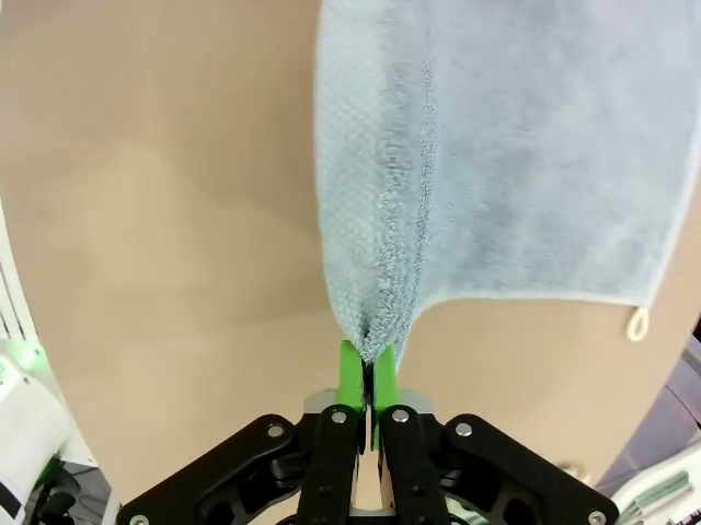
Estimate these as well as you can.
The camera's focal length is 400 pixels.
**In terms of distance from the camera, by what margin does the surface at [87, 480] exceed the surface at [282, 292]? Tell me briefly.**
Roughly 49.9 inches.

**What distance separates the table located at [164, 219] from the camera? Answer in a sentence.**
It's 7.9 inches away.

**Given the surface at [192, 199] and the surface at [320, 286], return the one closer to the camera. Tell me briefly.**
The surface at [192, 199], I think.

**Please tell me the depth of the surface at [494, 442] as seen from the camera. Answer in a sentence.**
The surface at [494, 442] sits about 3.7 inches away.

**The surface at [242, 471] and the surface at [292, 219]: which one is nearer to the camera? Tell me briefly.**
The surface at [242, 471], it seems.

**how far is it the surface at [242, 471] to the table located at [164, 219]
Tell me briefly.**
Looks like 6.2 inches.

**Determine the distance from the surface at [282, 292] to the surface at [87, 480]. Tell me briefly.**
About 83.5 inches apart.

